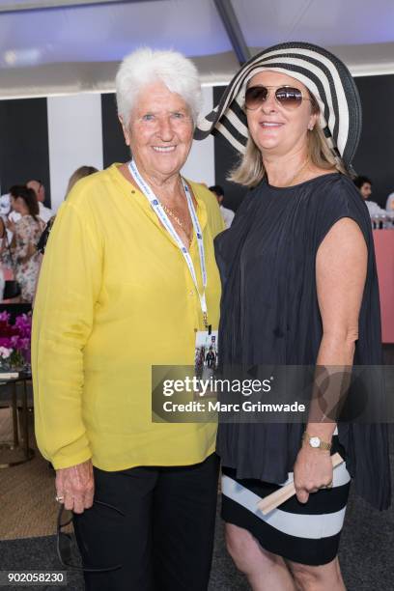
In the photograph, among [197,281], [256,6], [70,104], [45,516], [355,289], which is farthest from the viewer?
[70,104]

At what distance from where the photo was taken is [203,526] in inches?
68.9

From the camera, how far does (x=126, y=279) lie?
1526 mm

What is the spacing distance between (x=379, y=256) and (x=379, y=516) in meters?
4.21

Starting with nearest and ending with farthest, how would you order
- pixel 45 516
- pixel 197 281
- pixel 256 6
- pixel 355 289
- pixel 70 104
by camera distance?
pixel 355 289 → pixel 197 281 → pixel 45 516 → pixel 256 6 → pixel 70 104

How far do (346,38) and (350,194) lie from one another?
28.0 ft

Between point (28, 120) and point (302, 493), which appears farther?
point (28, 120)

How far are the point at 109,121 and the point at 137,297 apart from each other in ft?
29.6

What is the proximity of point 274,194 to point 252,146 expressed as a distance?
0.91 ft

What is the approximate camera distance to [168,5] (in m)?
8.33

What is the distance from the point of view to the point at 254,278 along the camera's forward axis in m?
1.51

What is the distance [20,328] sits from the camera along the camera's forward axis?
3771 millimetres

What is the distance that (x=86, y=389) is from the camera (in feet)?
5.27

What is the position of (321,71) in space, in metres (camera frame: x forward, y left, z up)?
(1.55, -0.29, 0.53)

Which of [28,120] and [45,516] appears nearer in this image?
[45,516]

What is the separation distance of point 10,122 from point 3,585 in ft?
30.4

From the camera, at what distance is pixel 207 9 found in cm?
842

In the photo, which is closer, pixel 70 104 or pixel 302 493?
pixel 302 493

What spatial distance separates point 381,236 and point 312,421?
5.51 meters

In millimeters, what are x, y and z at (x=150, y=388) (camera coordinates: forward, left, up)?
(1588, 113, -225)

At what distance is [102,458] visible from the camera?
1585 millimetres

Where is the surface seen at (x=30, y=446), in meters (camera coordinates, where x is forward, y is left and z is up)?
(4.19, 1.06, -0.96)

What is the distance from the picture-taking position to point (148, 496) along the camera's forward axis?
1.64 metres
